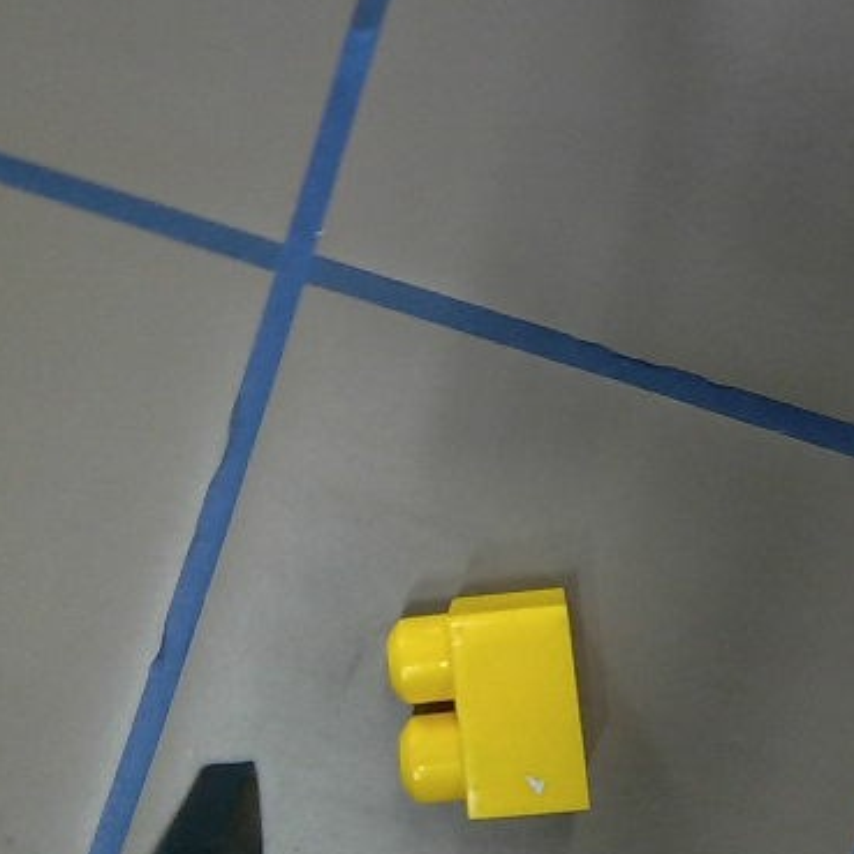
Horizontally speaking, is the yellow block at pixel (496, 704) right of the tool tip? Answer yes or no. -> No
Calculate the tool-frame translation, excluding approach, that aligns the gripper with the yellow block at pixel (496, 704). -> Left by 1.9 cm, down by 5.6 cm
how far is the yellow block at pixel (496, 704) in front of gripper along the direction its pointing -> About 16.1 cm
